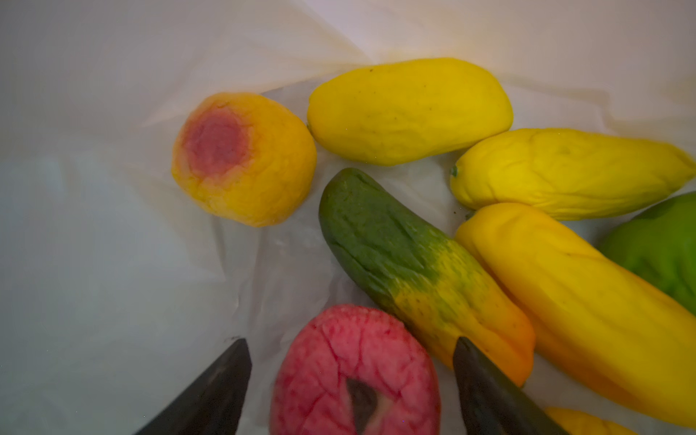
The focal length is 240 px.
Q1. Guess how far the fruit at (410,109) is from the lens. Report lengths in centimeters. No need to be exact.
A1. 13

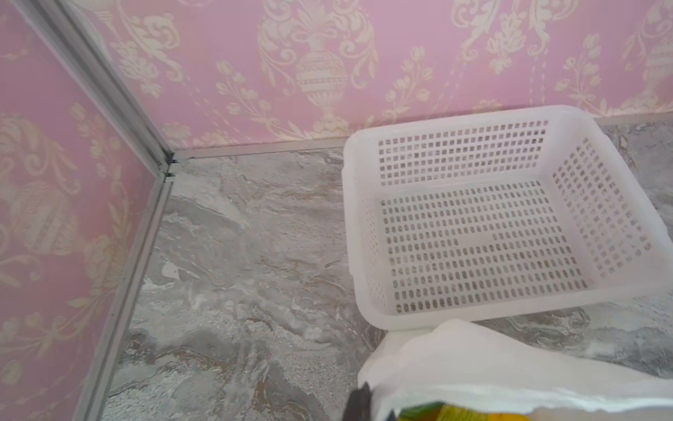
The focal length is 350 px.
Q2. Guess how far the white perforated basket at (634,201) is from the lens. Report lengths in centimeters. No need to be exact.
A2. 38

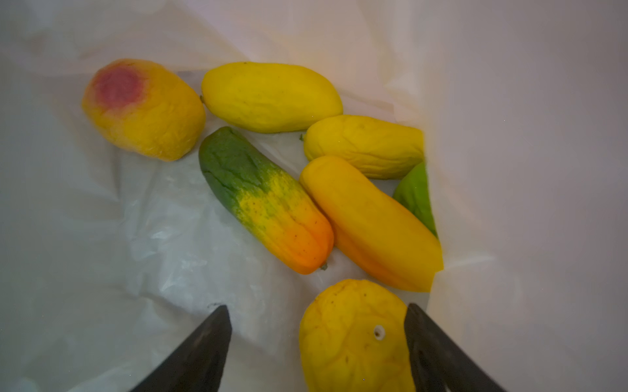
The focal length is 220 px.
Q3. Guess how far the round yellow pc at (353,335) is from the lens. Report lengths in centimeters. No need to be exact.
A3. 11

